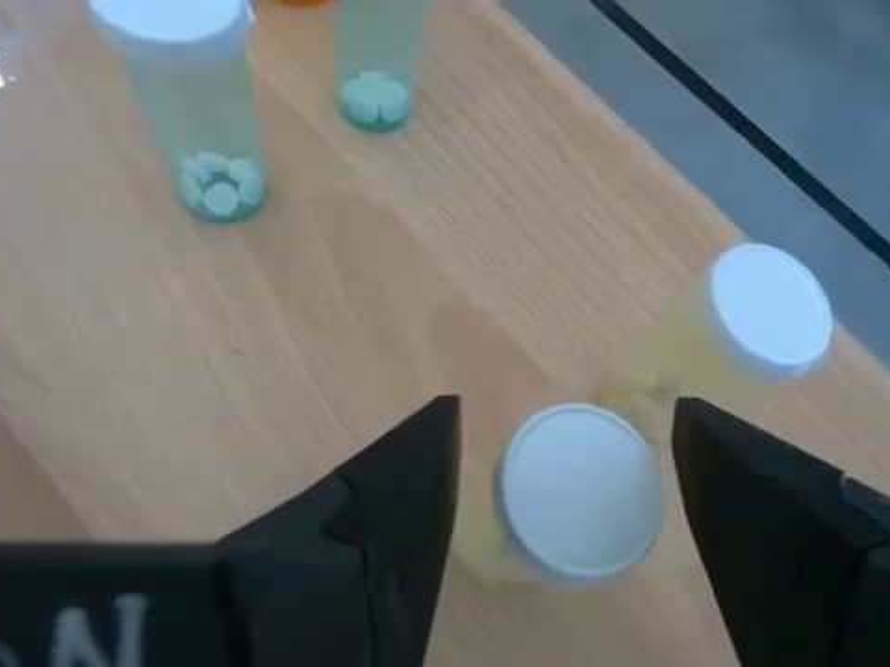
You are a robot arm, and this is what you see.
> Would you say the bottle at <180, 37> is left or right of the gripper?
Left.
> In the end effector frame, what up/down move lines me up with the bottle at <180, 37>?
6.7 cm up.
> the depth at the bottle at <180, 37>?
10.7 cm.
